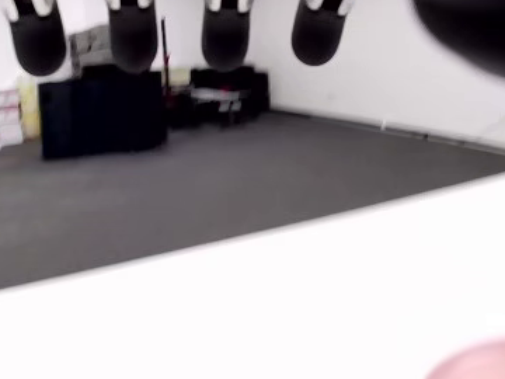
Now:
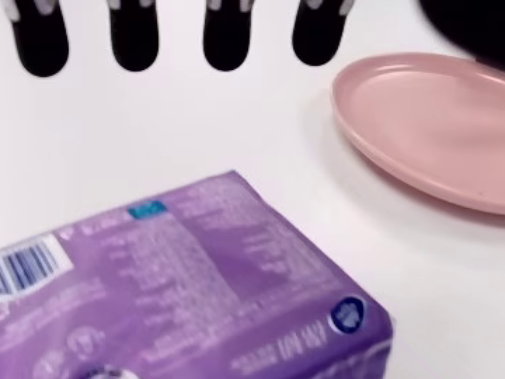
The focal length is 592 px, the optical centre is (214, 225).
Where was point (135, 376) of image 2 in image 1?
out of view
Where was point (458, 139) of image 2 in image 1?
out of view
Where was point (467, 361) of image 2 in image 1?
out of view
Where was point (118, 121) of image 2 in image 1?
out of view
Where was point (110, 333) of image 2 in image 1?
out of view
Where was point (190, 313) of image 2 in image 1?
out of view
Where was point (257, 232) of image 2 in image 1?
out of view
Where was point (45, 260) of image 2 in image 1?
out of view
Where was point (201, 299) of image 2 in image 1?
out of view
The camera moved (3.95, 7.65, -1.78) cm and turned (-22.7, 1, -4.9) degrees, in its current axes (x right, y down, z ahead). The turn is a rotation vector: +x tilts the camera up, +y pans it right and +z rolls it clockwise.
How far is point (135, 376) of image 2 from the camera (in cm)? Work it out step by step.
In image 1: out of view, so can't triangulate
Depth by eye ≈ 14.4 cm
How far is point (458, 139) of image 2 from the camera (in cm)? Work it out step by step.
In image 1: out of view, so can't triangulate
Depth by eye ≈ 35.4 cm
